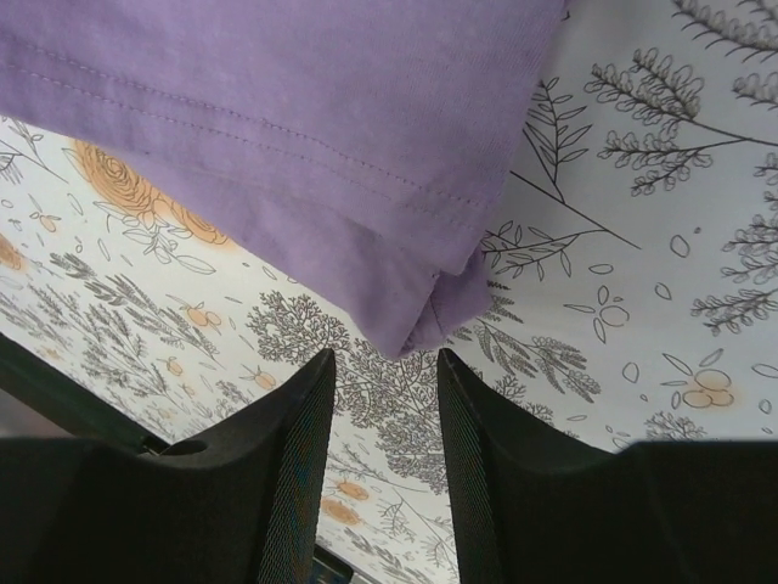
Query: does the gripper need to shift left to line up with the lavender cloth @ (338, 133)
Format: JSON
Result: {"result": true}
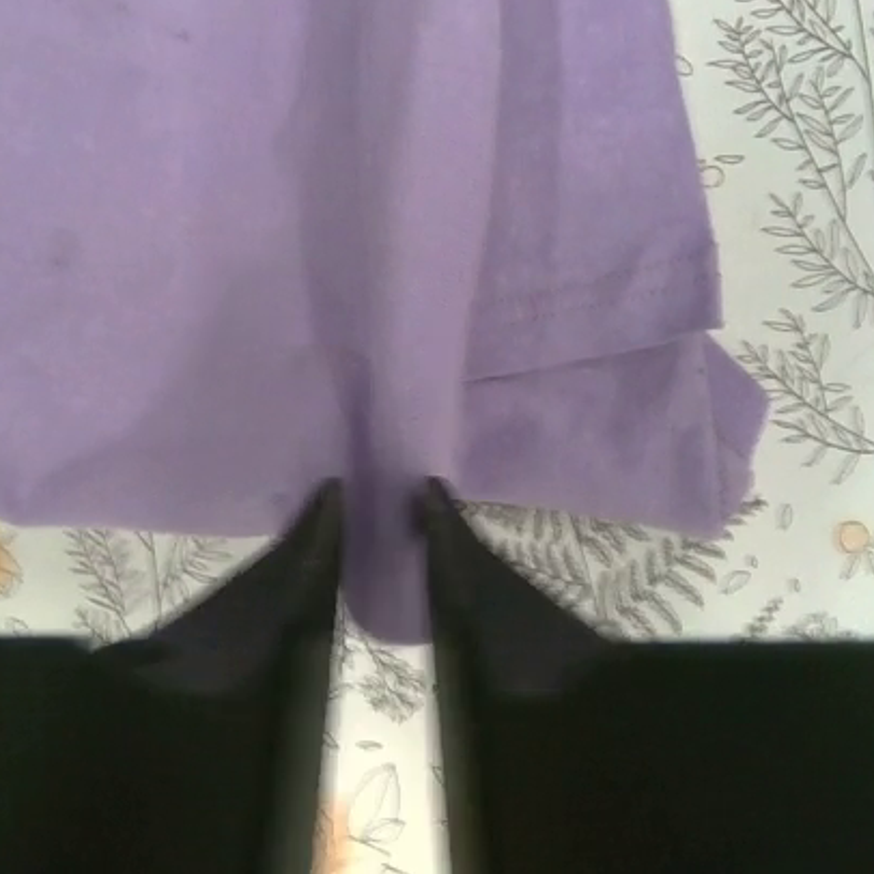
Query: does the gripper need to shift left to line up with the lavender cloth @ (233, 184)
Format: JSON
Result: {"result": true}
